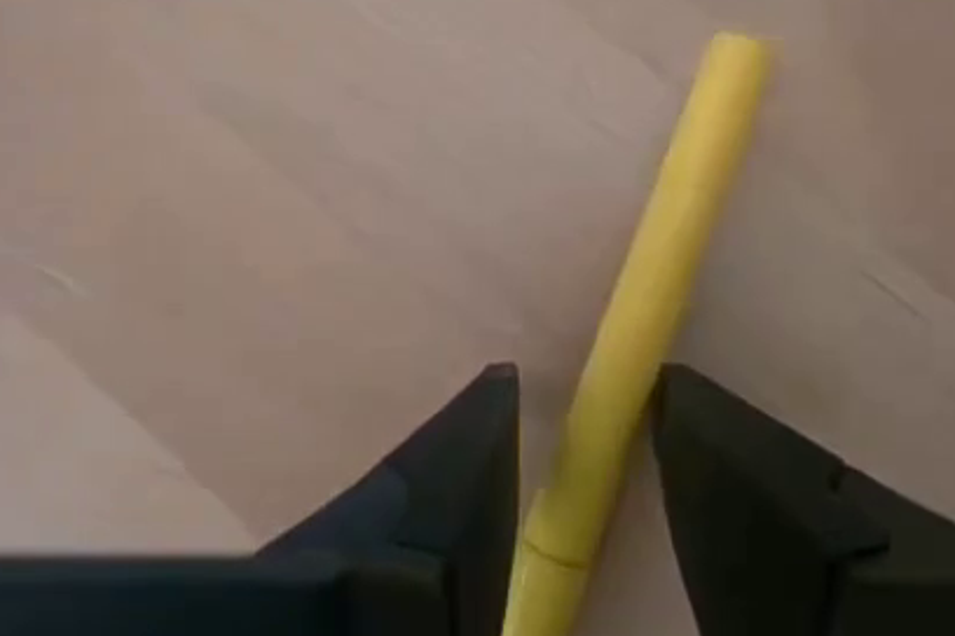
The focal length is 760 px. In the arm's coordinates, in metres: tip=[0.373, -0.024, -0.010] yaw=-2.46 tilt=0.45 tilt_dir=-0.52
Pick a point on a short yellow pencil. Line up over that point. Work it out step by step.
Short yellow pencil: at (572, 508)
Where the gripper would land: (592, 397)
Gap right in the picture ≈ -0.002 m
Gap up in the picture ≈ -0.014 m
Picture right, in the arm's axes = (cos(yaw), sin(yaw)) = (cos(-2.46), sin(-2.46)) = (-0.777, -0.630)
Picture up, in the arm's axes = (-sin(yaw), cos(yaw)) = (0.630, -0.777)
Move = gap right × picture right + gap up × picture up = -0.002 × (-0.777, -0.630) + (-0.014) × (0.630, -0.777) = (-0.007, 0.012) m
Goal = tip + move = (0.373, -0.024) + (-0.007, 0.012) = (0.366, -0.012) m
Distance to move = √((-0.007)² + 0.012²) = 0.014 m
Lined up already (within 0.02 m)? 0.014 < 0.02, so yes
